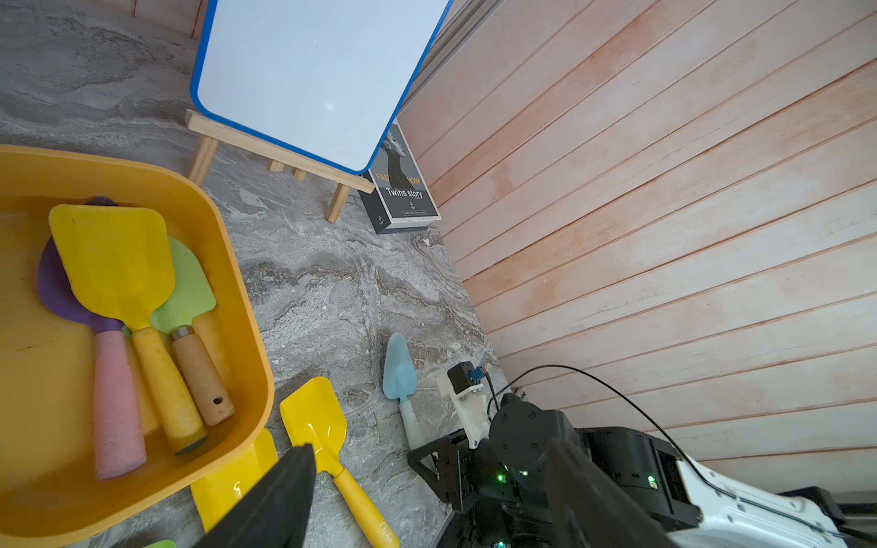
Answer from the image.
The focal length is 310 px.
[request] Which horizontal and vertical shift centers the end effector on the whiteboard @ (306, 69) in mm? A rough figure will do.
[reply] Left 130 mm, up 127 mm
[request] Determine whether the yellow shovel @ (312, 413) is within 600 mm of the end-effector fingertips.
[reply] Yes
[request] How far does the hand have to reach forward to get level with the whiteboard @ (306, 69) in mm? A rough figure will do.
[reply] 318 mm
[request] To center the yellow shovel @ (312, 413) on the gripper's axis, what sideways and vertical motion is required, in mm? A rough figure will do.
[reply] Left 131 mm, down 190 mm
